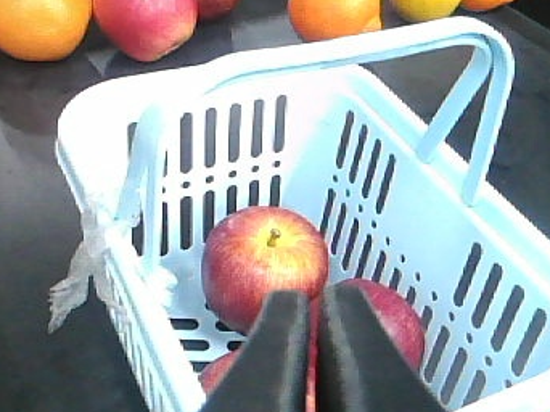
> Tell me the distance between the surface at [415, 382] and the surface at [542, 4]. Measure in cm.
89.3 cm
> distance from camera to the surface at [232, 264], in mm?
474 mm
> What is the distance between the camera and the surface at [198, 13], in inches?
31.4 in
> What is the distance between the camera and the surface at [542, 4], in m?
0.893 m
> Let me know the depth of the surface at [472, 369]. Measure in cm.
43.4 cm
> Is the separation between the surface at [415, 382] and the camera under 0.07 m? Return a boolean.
False
